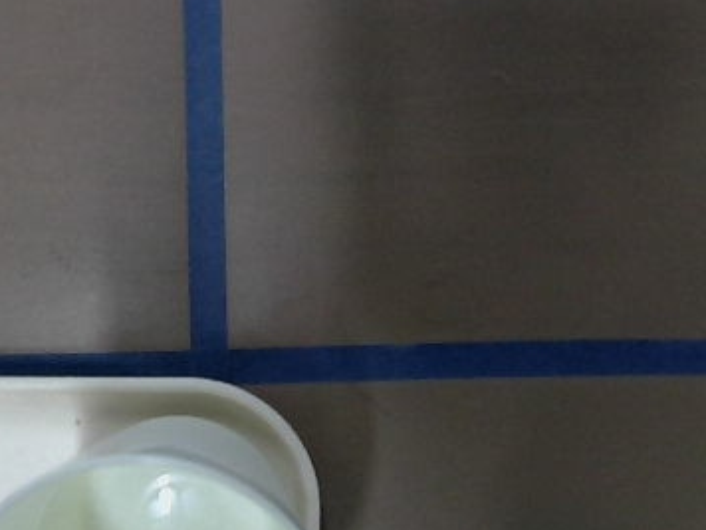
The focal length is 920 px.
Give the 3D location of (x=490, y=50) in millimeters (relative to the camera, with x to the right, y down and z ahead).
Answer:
(33, -51, 229)

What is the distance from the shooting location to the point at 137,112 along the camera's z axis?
0.723ft

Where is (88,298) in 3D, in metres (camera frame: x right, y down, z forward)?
(-0.065, 0.008, 0.221)

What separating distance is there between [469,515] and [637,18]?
0.421 feet

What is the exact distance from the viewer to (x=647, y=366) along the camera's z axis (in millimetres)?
237

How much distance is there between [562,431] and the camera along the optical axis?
0.774 ft

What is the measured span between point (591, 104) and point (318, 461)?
11.0 centimetres

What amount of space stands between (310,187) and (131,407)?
2.74 inches

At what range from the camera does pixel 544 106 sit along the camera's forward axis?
0.231m

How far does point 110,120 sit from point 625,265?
131 millimetres

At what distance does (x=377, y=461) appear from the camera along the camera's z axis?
0.759 feet

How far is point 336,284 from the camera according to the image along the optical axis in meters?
0.228

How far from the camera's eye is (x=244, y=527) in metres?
0.225

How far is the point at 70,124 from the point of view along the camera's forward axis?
0.718ft

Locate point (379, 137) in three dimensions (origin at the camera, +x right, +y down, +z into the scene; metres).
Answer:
(0.006, -0.031, 0.227)

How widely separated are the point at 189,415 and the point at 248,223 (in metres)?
0.049

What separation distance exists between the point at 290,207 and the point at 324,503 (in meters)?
0.075

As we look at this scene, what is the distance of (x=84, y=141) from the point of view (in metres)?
0.219
